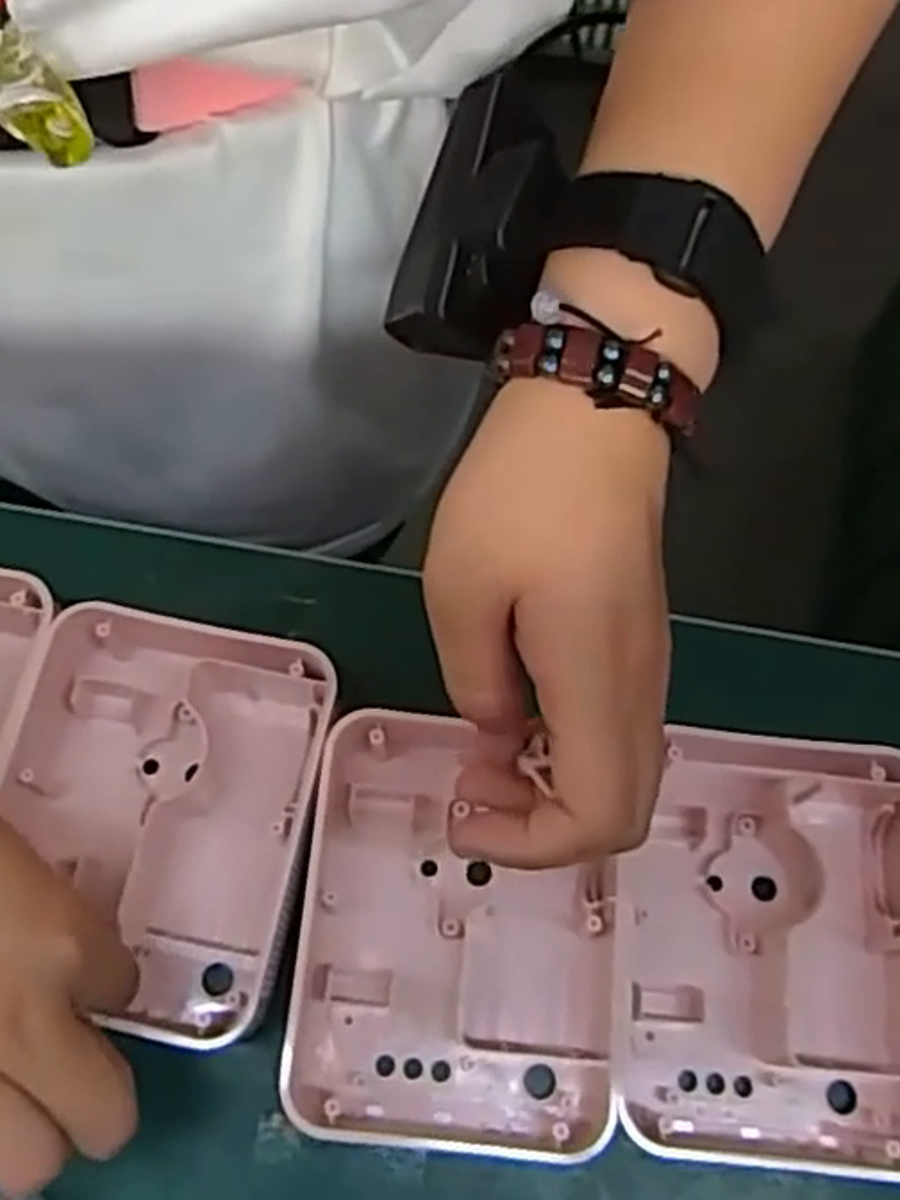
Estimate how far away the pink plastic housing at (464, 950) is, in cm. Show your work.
Edges: (446, 718), (446, 1153)
Physical span ~ 14.1 cm
Span in the image = 1153 - 718 = 435 px
Focal length ~ 1110 px
Distance = focal length * physical span / span in the image = 1110 * 14.1 / 435 = 36.0 cm
